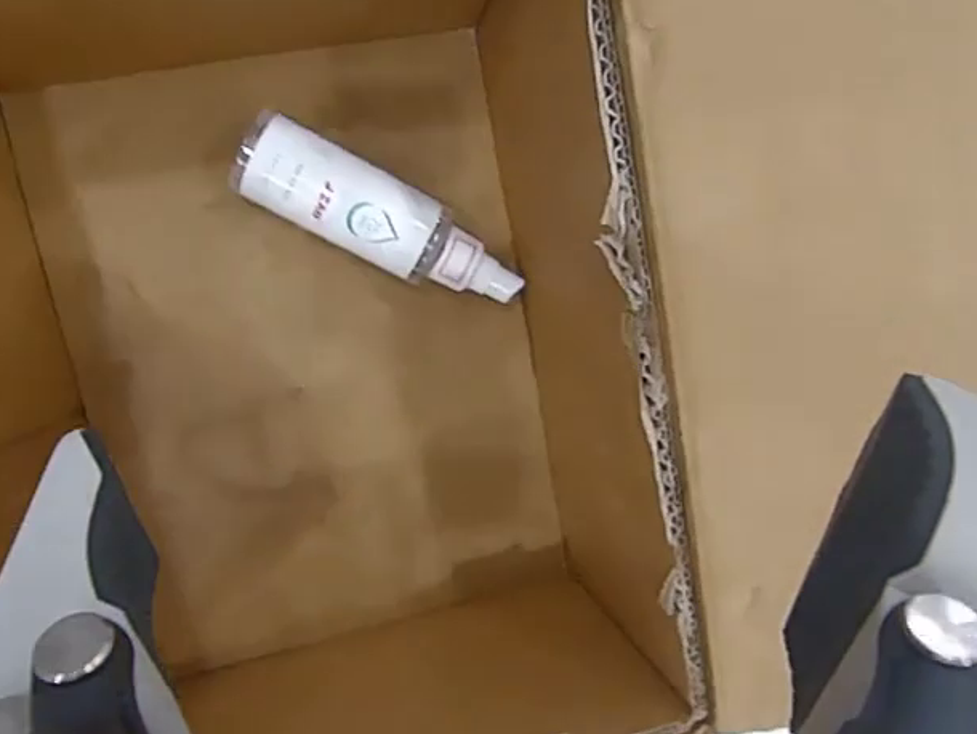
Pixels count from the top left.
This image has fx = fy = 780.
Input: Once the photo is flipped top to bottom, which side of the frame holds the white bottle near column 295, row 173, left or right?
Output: Left
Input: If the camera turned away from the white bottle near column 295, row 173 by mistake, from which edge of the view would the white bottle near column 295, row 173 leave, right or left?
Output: Left
